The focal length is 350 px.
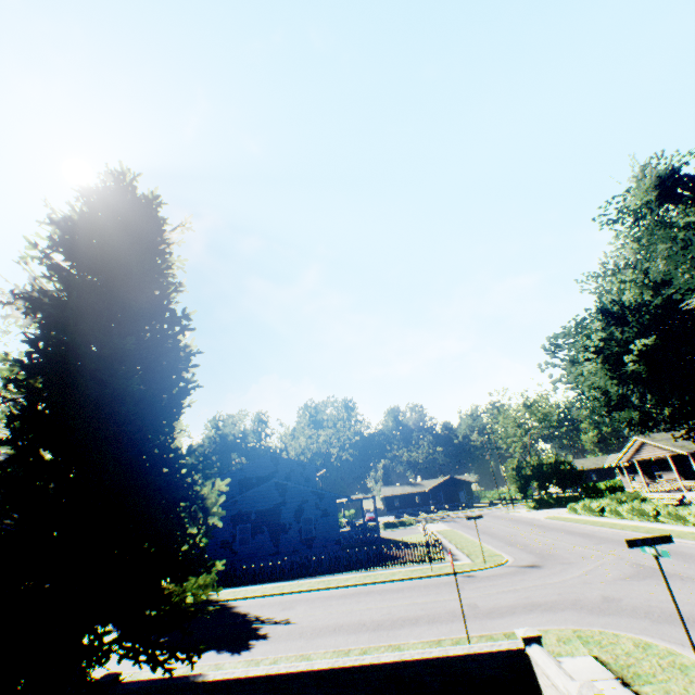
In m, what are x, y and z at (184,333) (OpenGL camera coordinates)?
(-4.88, 0.41, -10.38)

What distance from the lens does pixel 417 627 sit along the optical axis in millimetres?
11727

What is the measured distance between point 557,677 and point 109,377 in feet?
39.0

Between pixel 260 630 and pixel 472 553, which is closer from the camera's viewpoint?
pixel 260 630

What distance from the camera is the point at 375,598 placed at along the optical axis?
15.6m

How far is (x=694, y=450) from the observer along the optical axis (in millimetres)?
30844

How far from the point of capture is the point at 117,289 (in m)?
10.5

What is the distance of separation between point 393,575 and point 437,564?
311 centimetres

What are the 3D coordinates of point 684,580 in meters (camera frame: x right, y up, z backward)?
(12.36, -8.54, -12.73)

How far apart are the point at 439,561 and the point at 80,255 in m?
23.5

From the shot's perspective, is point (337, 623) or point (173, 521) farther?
point (337, 623)

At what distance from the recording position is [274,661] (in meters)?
10.2

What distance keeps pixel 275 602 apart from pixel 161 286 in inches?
637

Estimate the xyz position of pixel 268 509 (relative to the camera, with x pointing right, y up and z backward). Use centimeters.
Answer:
(-642, -1323, -2833)

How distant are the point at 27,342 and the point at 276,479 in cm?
2326

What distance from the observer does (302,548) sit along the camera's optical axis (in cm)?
2770

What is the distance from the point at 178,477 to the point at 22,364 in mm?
4681

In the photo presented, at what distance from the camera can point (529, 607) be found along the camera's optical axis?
476 inches

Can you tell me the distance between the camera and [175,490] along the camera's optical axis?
8.88 metres

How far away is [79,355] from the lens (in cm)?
922

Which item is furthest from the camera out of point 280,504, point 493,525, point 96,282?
point 493,525

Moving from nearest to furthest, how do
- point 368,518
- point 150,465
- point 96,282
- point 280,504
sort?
point 150,465, point 96,282, point 280,504, point 368,518

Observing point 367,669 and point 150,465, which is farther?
point 150,465
